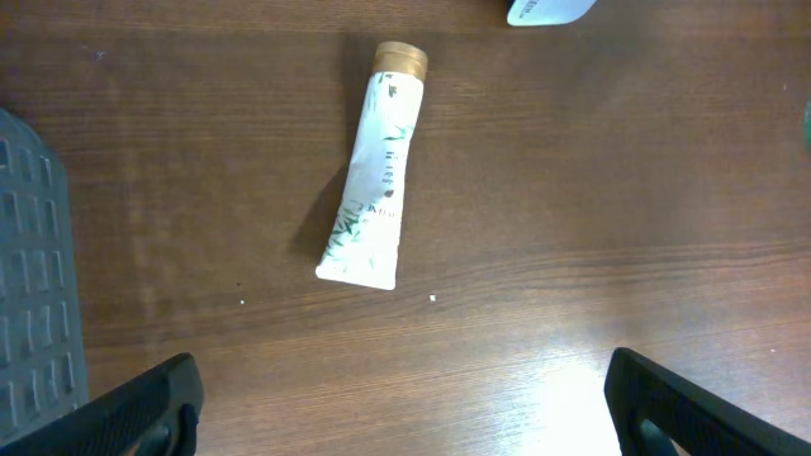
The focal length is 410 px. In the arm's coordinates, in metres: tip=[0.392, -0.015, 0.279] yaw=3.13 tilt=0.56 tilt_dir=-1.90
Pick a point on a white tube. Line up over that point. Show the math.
White tube: at (359, 261)
Where the gripper would land: (343, 288)
Gap right in the picture ~ 0.012 m
Gap up in the picture ~ 0.025 m
Picture right, in the arm's axes = (cos(yaw), sin(yaw)) = (cos(3.13), sin(3.13)) = (-1.000, 0.012)
Picture up, in the arm's axes = (-sin(yaw), cos(yaw)) = (-0.012, -1.000)
Move = gap right * picture right + gap up * picture up = 0.012 * (-1.000, 0.012) + 0.025 * (-0.012, -1.000) = (-0.012, -0.025) m
New position = tip + move = (0.392, -0.015) + (-0.012, -0.025) = (0.380, -0.040) m
Length of the move = sqrt((-0.012)**2 + (-0.025)**2) = 0.028 m
Lined up to begin with (within 0.02 m)? 0.028 >= 0.02, so no
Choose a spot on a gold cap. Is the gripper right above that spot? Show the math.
Gold cap: at (398, 57)
Where the gripper would land: (343, 288)
Gap right in the picture ~ 0.039 m
Gap up in the picture ~ 0.197 m
Picture right, in the arm's axes = (cos(yaw), sin(yaw)) = (cos(3.13), sin(3.13)) = (-1.000, 0.012)
Picture up, in the arm's axes = (-sin(yaw), cos(yaw)) = (-0.012, -1.000)
Move = gap right * picture right + gap up * picture up = 0.039 * (-1.000, 0.012) + 0.197 * (-0.012, -1.000) = (-0.041, -0.197) m
New position = tip + move = (0.392, -0.015) + (-0.041, -0.197) = (0.351, -0.212) m
Length of the move = sqrt((-0.041)**2 + (-0.197)**2) = 0.201 m
Lined up (within 0.02 m)? 0.201 >= 0.02, so no
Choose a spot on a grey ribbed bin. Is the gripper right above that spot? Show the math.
Grey ribbed bin: at (43, 371)
Where the gripper would land: (343, 288)
Gap right in the picture ~ -0.189 m
Gap up in the picture ~ -0.046 m
Picture right, in the arm's axes = (cos(yaw), sin(yaw)) = (cos(3.13), sin(3.13)) = (-1.000, 0.012)
Picture up, in the arm's axes = (-sin(yaw), cos(yaw)) = (-0.012, -1.000)
Move = gap right * picture right + gap up * picture up = -0.189 * (-1.000, 0.012) + (-0.046) * (-0.012, -1.000) = (0.190, 0.044) m
New position = tip + move = (0.392, -0.015) + (0.190, 0.044) = (0.582, 0.029) m
Length of the move = sqrt(0.190**2 + 0.044**2) = 0.195 m
Lined up (within 0.02 m)? 0.195 >= 0.02, so no
